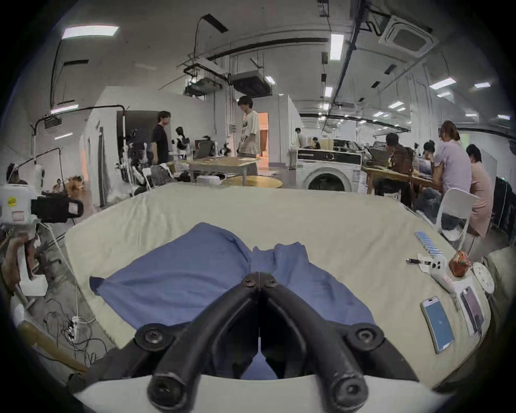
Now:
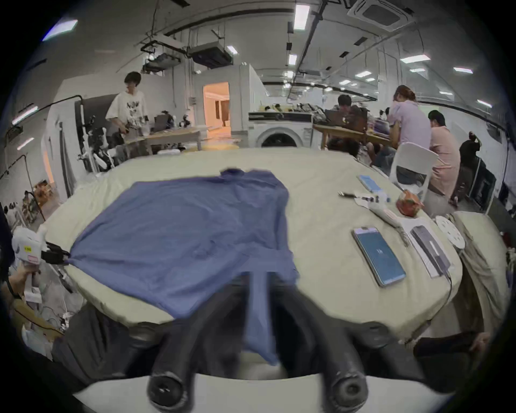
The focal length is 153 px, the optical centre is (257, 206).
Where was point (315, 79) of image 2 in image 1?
[350, 112]
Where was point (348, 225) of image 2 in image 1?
[417, 298]
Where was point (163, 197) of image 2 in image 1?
[222, 252]
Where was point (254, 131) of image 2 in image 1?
[302, 170]
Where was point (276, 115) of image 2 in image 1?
[325, 154]
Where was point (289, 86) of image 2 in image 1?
[324, 118]
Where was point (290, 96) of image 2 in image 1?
[325, 129]
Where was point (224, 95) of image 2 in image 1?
[263, 125]
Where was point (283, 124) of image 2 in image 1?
[332, 164]
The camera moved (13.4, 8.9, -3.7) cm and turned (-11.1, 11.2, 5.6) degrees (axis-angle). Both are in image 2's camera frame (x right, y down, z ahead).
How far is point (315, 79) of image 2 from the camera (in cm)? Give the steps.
Same point in image 1: (350, 112)
Lens distortion: too large to triangulate
Depth ≈ 560.1 cm
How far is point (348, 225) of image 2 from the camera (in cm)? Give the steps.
Same point in image 1: (417, 298)
Lens distortion: too large to triangulate
Depth ≈ 31.7 cm
